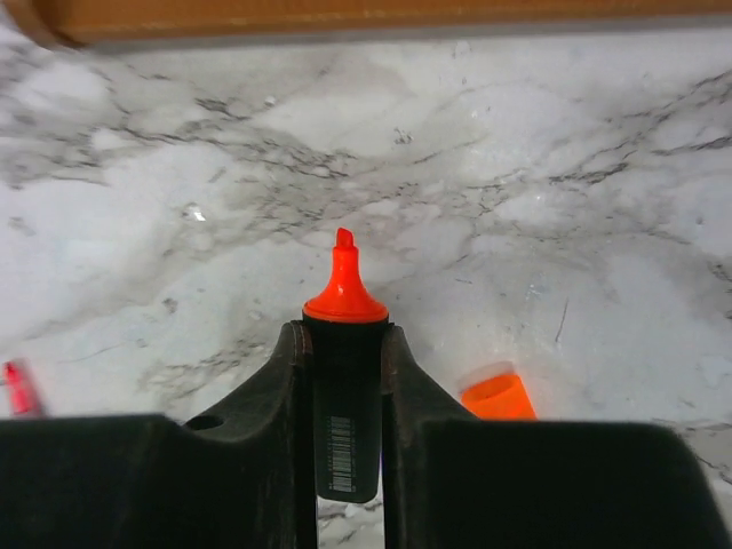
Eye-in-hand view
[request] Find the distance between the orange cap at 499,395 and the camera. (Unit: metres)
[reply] 0.191 metres.
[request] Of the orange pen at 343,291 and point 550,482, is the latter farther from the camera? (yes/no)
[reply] No.
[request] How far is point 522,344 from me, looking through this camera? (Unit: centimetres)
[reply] 19.8 centimetres.
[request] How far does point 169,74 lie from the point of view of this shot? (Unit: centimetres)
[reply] 18.9 centimetres.
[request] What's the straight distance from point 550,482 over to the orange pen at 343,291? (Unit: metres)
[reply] 0.109 metres.
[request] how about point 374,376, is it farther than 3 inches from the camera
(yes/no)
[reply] Yes.
